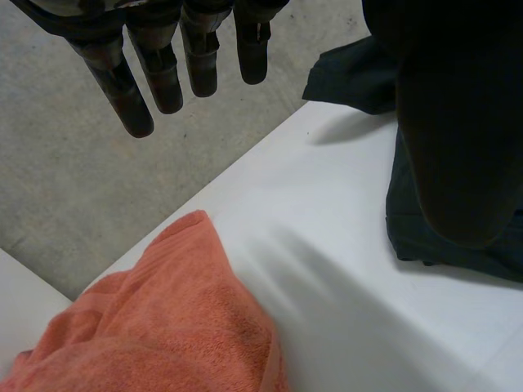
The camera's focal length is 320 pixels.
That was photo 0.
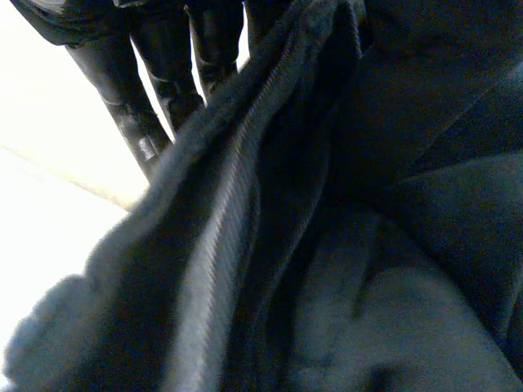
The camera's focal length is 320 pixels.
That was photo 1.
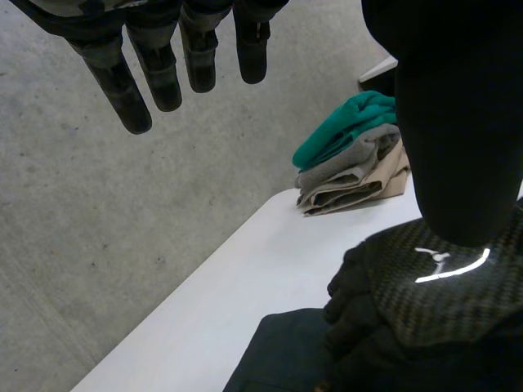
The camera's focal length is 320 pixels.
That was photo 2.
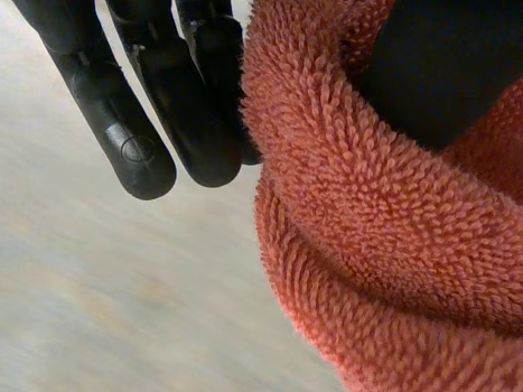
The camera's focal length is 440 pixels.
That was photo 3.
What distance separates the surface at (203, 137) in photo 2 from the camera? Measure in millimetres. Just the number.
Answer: 856
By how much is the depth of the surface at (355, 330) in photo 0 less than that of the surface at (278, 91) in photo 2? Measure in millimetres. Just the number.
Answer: 939
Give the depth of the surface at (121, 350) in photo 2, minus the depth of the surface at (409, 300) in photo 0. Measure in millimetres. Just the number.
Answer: 390
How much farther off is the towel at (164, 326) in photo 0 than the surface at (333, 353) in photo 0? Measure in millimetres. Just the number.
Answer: 114
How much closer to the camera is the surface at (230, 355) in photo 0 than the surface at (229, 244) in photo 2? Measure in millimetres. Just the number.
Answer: 570
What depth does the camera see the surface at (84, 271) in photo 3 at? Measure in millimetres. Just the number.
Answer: 491
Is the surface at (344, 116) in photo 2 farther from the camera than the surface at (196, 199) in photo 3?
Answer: yes
